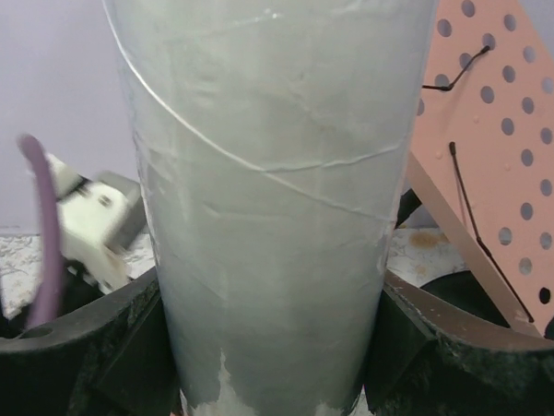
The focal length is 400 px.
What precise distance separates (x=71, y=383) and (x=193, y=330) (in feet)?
0.100

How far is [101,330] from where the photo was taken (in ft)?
0.248

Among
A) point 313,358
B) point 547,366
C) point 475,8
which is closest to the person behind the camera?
point 547,366

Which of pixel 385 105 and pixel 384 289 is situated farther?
pixel 384 289

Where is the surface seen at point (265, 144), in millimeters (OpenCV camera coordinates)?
(-2, -10, 63)

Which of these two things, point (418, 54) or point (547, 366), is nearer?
point (547, 366)

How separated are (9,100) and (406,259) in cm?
66.9

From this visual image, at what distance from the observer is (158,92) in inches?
2.50

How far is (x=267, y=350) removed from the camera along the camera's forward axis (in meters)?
0.085

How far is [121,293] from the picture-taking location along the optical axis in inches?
3.98

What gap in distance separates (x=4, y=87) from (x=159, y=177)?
2.321 ft

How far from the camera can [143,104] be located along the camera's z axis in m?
0.067

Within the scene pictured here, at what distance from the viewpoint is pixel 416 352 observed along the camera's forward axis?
0.265 feet

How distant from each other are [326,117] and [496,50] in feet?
1.571

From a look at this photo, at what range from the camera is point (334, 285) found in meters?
0.081

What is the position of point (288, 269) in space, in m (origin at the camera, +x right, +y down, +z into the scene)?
(0.002, 0.012, 0.076)

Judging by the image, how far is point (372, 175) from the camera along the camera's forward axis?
72 millimetres

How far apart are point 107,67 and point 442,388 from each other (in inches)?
24.68

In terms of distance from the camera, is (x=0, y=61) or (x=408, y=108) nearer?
(x=408, y=108)

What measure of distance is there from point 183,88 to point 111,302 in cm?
5.9

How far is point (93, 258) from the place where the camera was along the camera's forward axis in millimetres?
224

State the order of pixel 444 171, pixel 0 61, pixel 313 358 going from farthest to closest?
pixel 0 61, pixel 444 171, pixel 313 358

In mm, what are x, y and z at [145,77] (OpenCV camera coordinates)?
(-21, -21, 64)
